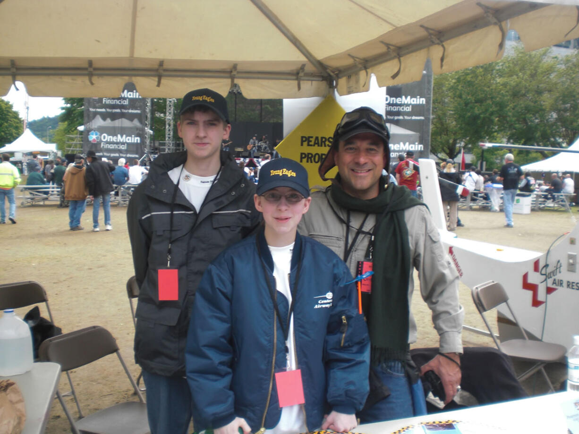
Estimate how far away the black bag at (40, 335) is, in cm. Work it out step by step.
Endpoints: (61, 329), (34, 358)
Real size ≈ 27.3 cm
Apparent size = √((61 − 34)² + (358 − 329)²) = 40 px
Focal length ≈ 490 px
Distance = focal length × real size ÷ apparent size = 490 × 27.3 ÷ 40 = 334.4 cm
